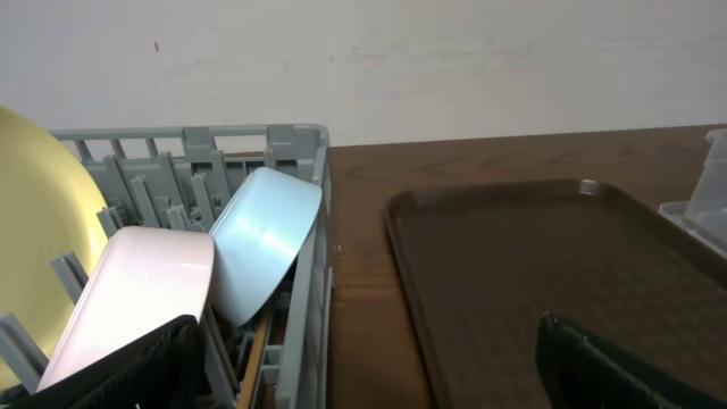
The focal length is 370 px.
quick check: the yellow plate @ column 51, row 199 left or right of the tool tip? That's left.
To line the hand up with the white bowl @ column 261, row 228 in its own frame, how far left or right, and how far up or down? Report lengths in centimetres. The alignment correction needed for the white bowl @ column 261, row 228 in gripper coordinates is 6.4 cm to the left and 4.2 cm down.
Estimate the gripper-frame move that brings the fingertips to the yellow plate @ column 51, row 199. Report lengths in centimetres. It's 24.5 cm to the left, 5.0 cm down and 18.7 cm forward in the gripper's frame.
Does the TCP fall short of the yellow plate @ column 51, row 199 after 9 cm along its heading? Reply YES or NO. YES
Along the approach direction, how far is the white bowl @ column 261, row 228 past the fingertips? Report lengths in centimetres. Something like 12.8 cm.
